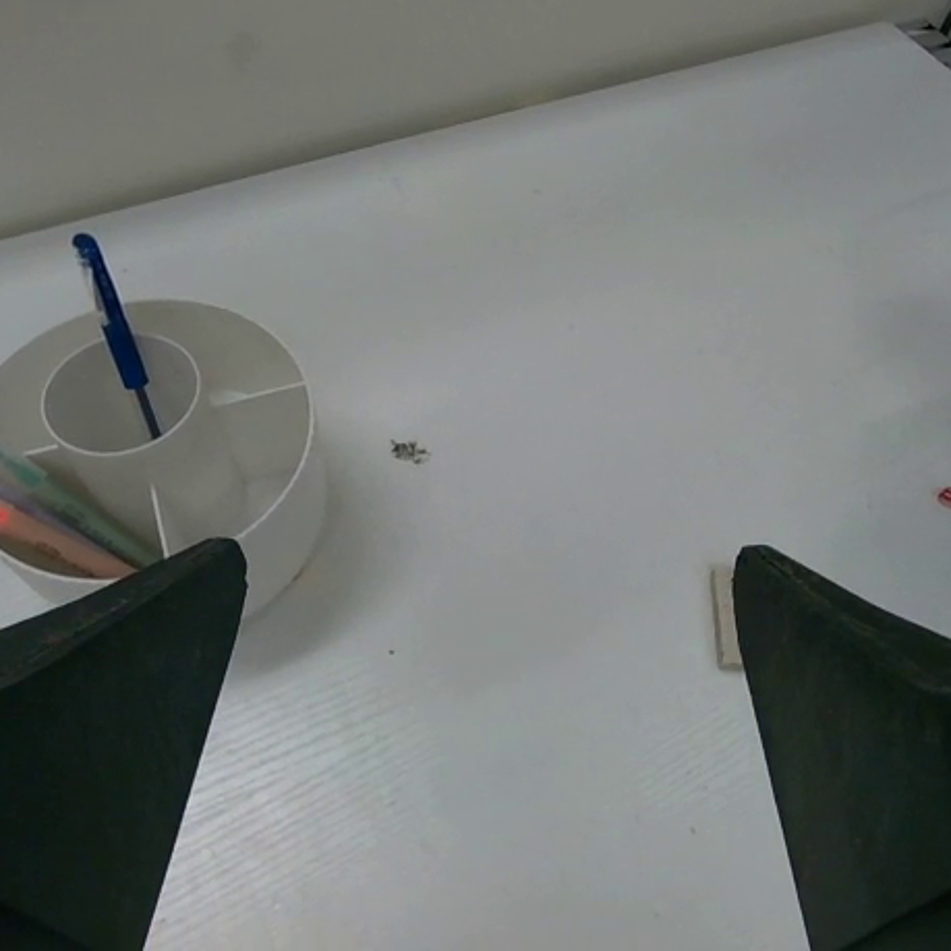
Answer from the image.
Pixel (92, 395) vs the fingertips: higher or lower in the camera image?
Higher
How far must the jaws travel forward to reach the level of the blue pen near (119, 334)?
Approximately 166 mm
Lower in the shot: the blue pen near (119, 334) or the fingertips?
The fingertips
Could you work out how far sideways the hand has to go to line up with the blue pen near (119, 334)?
155 mm left
